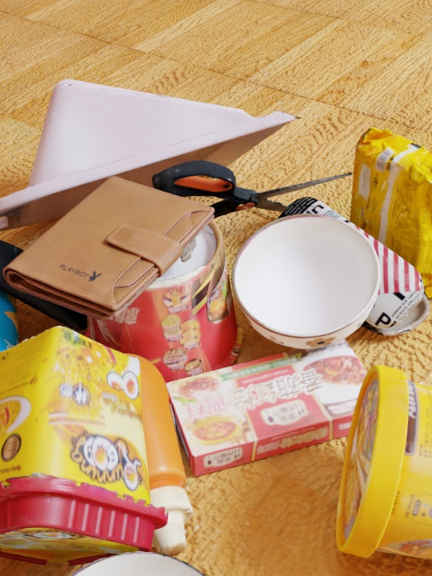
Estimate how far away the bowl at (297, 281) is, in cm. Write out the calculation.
Endpoints: (231, 280), (381, 280)
Real span: about 12.1 cm
Span in the image = 381 - 231 = 150 px
Focal length: about 730 px
Distance from the camera = focal length * real span / span in the image = 730 * 12.1 / 150 = 58.9 cm
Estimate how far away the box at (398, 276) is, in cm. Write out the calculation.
Endpoints: (310, 196), (412, 330)
Real span: about 15.1 cm
Span in the image = sqrt((412 - 310)^2 + (330 - 196)^2) = 168 px
Distance from the camera = focal length * real span / span in the image = 730 * 15.1 / 168 = 65.6 cm
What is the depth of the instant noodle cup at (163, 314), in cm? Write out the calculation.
Endpoints: (88, 336), (220, 230)
Real span: about 14.0 cm
Span in the image = sqrt((220 - 88)^2 + (336 - 230)^2) = 169 px
Distance from the camera = focal length * real span / span in the image = 730 * 14.0 / 169 = 60.5 cm
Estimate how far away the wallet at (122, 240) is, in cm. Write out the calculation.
Endpoints: (4, 275), (213, 213)
Real span: about 16.2 cm
Span in the image = sqrt((213 - 4)^2 + (275 - 213)^2) = 218 px
Distance from the camera = focal length * real span / span in the image = 730 * 16.2 / 218 = 54.2 cm
